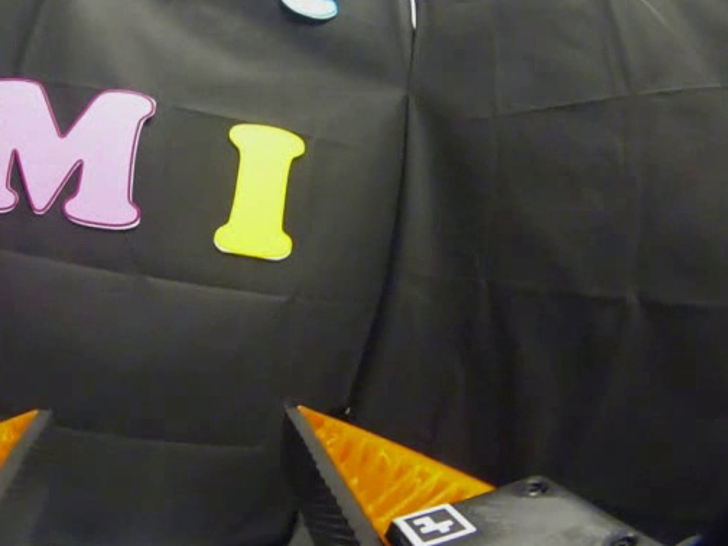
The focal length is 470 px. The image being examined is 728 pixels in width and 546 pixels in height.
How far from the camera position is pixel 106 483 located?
0.837 meters

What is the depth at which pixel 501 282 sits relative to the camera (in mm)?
901

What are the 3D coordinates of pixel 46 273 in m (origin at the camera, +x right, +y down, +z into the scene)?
(-0.592, 0.018, 0.738)

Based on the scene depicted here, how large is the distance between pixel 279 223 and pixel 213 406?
475mm

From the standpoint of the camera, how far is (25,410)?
740 millimetres

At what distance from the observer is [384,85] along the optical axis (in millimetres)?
1094

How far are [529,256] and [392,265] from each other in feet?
1.160

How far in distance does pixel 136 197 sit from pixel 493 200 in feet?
2.370

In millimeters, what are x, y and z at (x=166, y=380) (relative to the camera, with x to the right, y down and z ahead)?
(-385, 266, 880)

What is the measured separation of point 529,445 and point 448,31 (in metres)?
1.057

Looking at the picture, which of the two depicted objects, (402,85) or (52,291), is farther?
(402,85)

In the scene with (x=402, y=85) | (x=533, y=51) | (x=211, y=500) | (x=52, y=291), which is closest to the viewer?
(x=52, y=291)

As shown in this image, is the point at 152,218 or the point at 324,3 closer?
the point at 152,218

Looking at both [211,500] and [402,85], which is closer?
[211,500]

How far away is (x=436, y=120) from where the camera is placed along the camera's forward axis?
1047mm

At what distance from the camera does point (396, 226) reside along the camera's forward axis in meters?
1.102

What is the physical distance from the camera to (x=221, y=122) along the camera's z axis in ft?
2.887

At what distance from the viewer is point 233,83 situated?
0.887 metres

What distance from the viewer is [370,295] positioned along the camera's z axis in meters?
1.093

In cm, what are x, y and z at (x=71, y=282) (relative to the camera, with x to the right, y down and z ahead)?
(-54.9, 3.5, 76.4)

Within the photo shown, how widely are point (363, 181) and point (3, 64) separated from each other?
85.1 centimetres

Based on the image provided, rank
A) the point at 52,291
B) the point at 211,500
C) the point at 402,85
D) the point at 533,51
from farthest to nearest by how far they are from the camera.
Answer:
the point at 402,85 → the point at 211,500 → the point at 533,51 → the point at 52,291

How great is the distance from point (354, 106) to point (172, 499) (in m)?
1.148
